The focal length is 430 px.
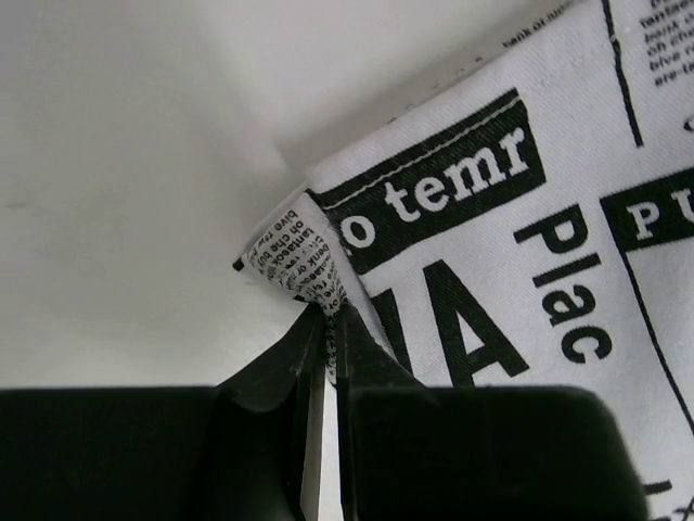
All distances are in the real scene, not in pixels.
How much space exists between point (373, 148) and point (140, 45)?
71 mm

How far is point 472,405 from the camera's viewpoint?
3.3 cm

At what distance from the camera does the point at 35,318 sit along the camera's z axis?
146mm

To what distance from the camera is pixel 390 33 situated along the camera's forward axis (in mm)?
120

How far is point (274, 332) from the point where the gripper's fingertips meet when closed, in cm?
2.3

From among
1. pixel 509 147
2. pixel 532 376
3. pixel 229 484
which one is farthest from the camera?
pixel 532 376

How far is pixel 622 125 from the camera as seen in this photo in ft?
0.419

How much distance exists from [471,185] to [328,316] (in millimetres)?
62

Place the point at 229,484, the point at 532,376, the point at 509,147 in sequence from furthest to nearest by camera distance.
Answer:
the point at 532,376
the point at 509,147
the point at 229,484

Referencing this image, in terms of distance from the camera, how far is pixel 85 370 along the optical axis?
0.155 metres

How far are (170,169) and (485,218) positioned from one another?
0.100 metres

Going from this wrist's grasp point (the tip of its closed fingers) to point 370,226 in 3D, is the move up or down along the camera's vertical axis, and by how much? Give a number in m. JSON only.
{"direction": "up", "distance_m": 0.029}

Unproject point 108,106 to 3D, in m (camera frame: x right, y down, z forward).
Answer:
(-0.070, -0.046, 0.122)

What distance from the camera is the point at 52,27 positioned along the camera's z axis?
4.49 inches

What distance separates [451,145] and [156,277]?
0.346 feet

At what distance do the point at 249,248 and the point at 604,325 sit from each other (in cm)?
12.5

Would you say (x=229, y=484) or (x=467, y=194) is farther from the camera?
(x=467, y=194)

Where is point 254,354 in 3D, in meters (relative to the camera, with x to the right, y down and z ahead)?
(-0.036, 0.032, 0.157)

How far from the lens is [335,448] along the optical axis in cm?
17.8

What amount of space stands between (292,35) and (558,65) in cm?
7.7

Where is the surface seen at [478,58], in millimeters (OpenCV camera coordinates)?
(38, -61, 124)

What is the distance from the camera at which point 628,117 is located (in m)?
0.127

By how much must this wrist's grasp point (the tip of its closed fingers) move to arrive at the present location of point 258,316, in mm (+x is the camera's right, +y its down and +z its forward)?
(-27, 2, 2)

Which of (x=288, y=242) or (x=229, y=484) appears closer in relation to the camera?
(x=229, y=484)

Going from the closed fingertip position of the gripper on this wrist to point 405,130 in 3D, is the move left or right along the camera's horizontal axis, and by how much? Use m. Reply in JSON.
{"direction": "right", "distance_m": 0.022}

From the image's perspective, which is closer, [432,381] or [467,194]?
[467,194]

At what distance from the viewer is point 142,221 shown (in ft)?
0.445
